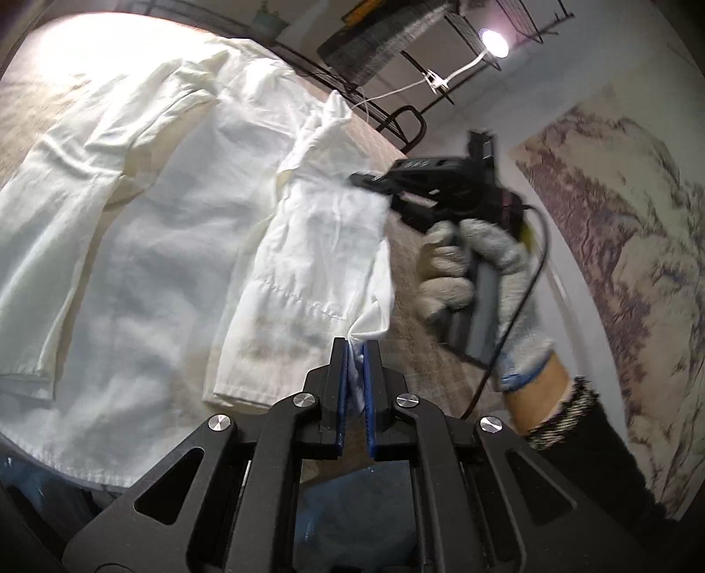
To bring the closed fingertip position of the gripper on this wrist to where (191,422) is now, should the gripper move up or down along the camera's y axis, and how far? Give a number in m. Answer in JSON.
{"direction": "down", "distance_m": 0.040}

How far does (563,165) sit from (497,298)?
1172 mm

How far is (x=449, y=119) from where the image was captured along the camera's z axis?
56.65 inches

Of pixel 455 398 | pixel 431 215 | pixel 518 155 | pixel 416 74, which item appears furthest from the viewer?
pixel 416 74

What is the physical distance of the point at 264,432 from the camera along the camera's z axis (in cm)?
6.2

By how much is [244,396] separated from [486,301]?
0.171 m

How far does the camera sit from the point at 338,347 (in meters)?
0.113

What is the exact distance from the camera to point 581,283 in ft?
2.488

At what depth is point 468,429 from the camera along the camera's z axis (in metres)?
0.067

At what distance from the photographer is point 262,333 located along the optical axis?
12.5cm

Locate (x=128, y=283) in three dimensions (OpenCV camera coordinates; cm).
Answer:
(-12.6, 0.1, 11.4)

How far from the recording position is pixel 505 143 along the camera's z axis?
3.628ft

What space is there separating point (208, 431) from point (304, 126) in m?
0.336

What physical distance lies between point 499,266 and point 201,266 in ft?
0.692

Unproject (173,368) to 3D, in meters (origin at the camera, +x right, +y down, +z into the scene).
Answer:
(-0.096, 0.047, 0.117)

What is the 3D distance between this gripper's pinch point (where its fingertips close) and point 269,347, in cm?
4.1

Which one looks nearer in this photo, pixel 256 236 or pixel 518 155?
pixel 256 236

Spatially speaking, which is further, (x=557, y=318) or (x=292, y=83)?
(x=557, y=318)

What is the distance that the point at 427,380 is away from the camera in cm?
27.0

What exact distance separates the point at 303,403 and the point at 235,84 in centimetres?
38.7

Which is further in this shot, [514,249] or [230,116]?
[230,116]

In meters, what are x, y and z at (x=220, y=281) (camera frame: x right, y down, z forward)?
(-0.085, 0.000, 0.158)

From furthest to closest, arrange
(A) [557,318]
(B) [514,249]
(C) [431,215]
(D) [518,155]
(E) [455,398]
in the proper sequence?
1. (D) [518,155]
2. (A) [557,318]
3. (E) [455,398]
4. (C) [431,215]
5. (B) [514,249]

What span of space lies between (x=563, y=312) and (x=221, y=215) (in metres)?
1.105

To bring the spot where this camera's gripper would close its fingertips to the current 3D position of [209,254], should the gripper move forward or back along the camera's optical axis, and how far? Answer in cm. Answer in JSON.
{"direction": "forward", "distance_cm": 3.0}

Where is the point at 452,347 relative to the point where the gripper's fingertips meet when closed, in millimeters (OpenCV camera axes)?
(70, 12, 47)

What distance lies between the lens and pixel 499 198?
0.190 meters
